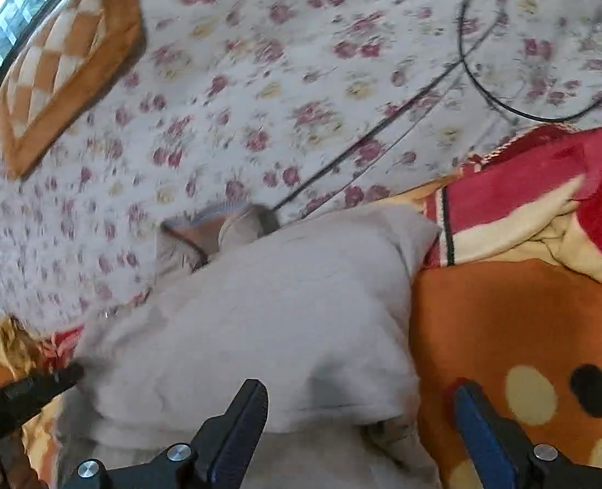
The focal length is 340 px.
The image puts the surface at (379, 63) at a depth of 31 cm.
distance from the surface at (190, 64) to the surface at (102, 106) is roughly 16 cm
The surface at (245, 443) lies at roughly 9 cm from the camera.
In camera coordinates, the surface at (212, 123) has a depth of 38 cm.
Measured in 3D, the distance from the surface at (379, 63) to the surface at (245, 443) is 35 cm.
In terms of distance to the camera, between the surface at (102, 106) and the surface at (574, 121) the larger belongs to the surface at (102, 106).
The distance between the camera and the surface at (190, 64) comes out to 38 cm.
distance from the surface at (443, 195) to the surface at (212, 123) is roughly 27 cm
